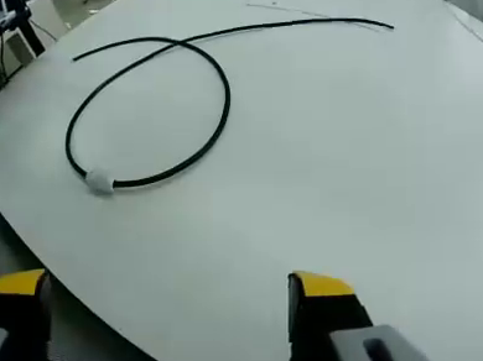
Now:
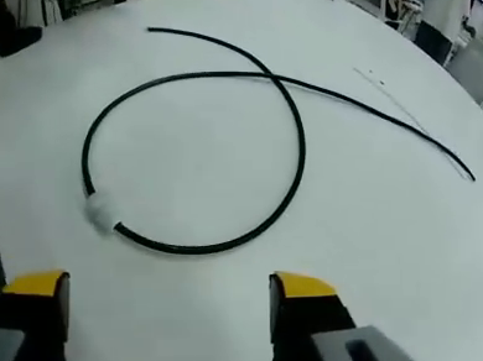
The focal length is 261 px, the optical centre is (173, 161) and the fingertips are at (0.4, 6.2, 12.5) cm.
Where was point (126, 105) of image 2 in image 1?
[84, 115]
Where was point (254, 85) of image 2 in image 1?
[168, 56]
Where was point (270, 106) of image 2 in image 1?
[186, 63]
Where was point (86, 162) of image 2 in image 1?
[72, 161]
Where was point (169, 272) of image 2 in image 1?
[159, 196]
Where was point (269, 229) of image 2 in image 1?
[220, 138]
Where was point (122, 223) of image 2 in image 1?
[116, 179]
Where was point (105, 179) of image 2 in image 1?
[91, 161]
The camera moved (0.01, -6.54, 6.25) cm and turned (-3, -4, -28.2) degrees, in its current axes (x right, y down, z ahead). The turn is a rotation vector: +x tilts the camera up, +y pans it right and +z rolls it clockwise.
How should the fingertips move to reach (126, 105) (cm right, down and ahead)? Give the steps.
Same point in image 1: (84, 115)
Lens distortion: too large to triangulate
Depth by eye ≈ 29.3 cm
Right of the camera ≈ -5.4 cm
Down from the camera ≈ -6.4 cm
From the fingertips = (right, down, depth) - fingertips = (-5.4, -6.4, 29.3) - (0.4, 6.2, 12.5) = (-5.8, -12.6, 16.8) cm
Would the fingertips close on that exact spot? no
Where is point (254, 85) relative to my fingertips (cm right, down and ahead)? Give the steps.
Same point in image 1: (168, 56)
Lens distortion: too large to triangulate
Depth by eye ≈ 31.7 cm
Right of the camera ≈ 10.5 cm
Down from the camera ≈ -9.8 cm
From the fingertips = (right, down, depth) - fingertips = (10.5, -9.8, 31.7) - (0.4, 6.2, 12.5) = (10.1, -16.0, 19.2) cm
Would the fingertips close on that exact spot? no
